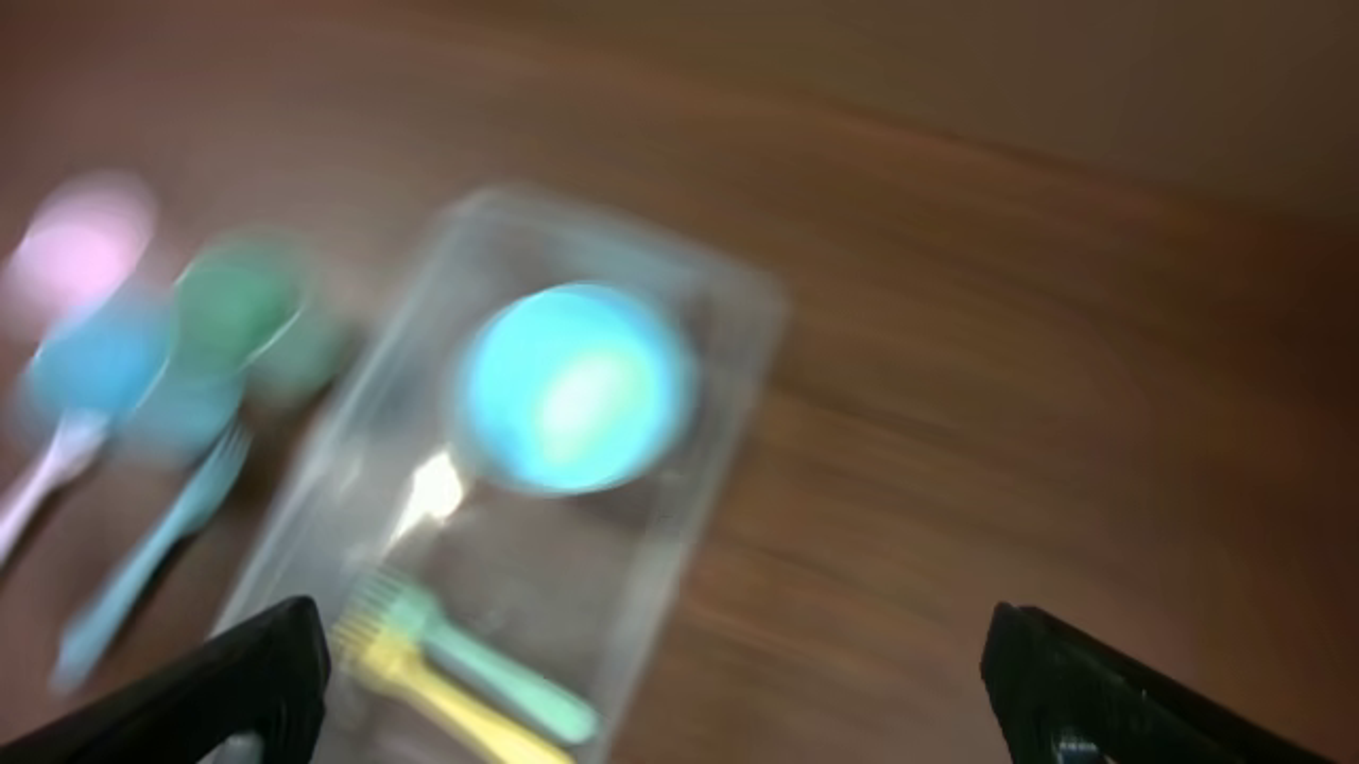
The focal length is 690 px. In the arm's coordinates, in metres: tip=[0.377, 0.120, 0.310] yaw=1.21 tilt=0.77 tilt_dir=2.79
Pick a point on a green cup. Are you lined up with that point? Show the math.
Green cup: at (228, 276)
Spot straight below the gripper: (675, 627)
Offset right in the picture ≈ -0.270 m
Offset up in the picture ≈ 0.193 m
Picture right, in the arm's axes = (cos(yaw), sin(yaw)) = (cos(1.21), sin(1.21)) = (0.353, 0.936)
Picture up, in the arm's axes = (-sin(yaw), cos(yaw)) = (-0.936, 0.353)
Move = offset right × picture right + offset up × picture up = -0.270 × (0.353, 0.936) + 0.193 × (-0.936, 0.353) = (-0.276, -0.185) m
Target = tip + move = (0.377, 0.120) + (-0.276, -0.185) = (0.101, -0.065) m
Distance to move = √((-0.276)² + (-0.185)²) = 0.332 m
Lined up (within 0.02 m)? 0.332 ≥ 0.02, so no
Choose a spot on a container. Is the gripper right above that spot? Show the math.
Container: at (548, 571)
Spot straight below the gripper: (675, 627)
Offset right in the picture ≈ -0.076 m
Offset up in the picture ≈ 0.031 m
Picture right, in the arm's axes = (cos(yaw), sin(yaw)) = (cos(1.21), sin(1.21)) = (0.353, 0.936)
Picture up, in the arm's axes = (-sin(yaw), cos(yaw)) = (-0.936, 0.353)
Move = offset right × picture right + offset up × picture up = -0.076 × (0.353, 0.936) + 0.031 × (-0.936, 0.353) = (-0.056, -0.060) m
Target = tip + move = (0.377, 0.120) + (-0.056, -0.060) = (0.321, 0.060) m
Distance to move = √((-0.056)² + (-0.060)²) = 0.082 m
Lined up (within 0.02 m)? 0.082 ≥ 0.02, so no
